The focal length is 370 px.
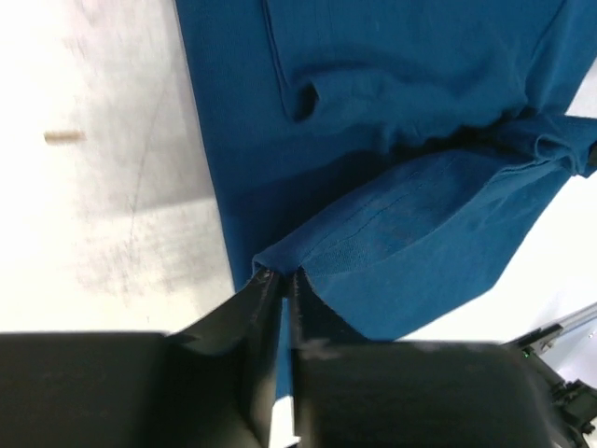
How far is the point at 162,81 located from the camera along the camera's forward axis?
0.432 feet

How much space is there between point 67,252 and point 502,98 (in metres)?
0.232

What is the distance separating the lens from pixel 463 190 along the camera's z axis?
0.618ft

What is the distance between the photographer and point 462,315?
376 millimetres

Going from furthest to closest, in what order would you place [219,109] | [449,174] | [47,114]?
[449,174] > [219,109] > [47,114]

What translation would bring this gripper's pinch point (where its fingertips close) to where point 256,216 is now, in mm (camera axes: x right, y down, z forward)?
(-15, -23, 34)

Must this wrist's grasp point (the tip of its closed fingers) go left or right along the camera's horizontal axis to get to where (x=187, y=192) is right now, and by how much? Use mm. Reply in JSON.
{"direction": "left", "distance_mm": 43}

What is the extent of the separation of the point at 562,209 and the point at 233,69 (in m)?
0.335

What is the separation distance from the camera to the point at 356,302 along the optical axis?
0.257m

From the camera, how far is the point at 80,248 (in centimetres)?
15.5

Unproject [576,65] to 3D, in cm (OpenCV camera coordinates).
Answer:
(16.9, -9.8, 21.8)

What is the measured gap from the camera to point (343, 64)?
157mm

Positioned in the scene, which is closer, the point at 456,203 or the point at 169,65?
the point at 169,65

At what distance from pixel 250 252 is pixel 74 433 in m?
0.168

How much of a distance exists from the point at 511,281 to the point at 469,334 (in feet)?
0.261

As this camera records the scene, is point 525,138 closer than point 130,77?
No

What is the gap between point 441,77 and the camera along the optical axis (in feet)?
0.599

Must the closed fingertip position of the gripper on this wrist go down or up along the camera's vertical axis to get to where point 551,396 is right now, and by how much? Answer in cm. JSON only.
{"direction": "down", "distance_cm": 21.0}

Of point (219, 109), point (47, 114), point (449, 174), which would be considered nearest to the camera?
point (47, 114)

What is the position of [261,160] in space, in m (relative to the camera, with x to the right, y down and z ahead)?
(-0.016, -0.031, 0.167)

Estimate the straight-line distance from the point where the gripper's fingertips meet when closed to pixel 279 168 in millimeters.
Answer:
52

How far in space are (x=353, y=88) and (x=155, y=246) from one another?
4.54 inches

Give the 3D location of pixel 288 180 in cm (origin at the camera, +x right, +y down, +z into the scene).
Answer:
(-0.4, -2.3, 18.0)

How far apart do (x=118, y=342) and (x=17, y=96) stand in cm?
12.2

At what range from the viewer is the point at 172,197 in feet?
0.525

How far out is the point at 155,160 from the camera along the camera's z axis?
0.483ft

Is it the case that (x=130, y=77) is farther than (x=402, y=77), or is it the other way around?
(x=402, y=77)
